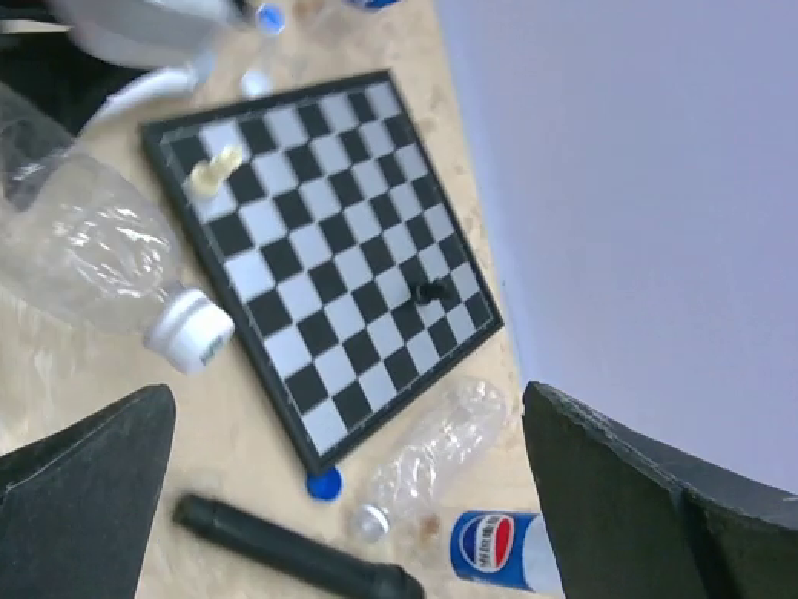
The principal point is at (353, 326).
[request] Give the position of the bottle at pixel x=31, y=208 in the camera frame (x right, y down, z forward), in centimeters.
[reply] (-12.4, -4.5, 23.2)
